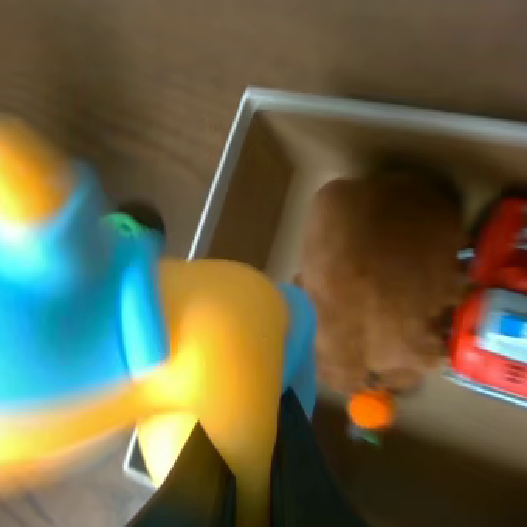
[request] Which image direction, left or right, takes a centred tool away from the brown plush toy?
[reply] left
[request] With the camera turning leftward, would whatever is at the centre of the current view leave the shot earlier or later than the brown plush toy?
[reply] later
